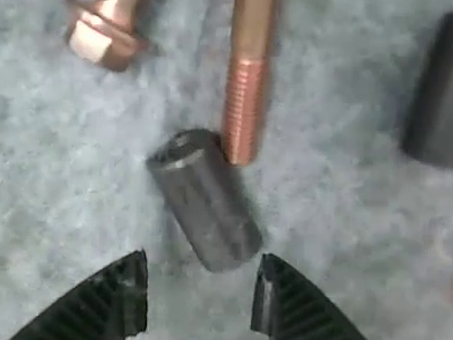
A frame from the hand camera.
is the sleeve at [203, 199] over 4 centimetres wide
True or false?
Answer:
False
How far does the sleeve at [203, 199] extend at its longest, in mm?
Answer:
40 millimetres
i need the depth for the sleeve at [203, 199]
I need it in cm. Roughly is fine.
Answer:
13 centimetres
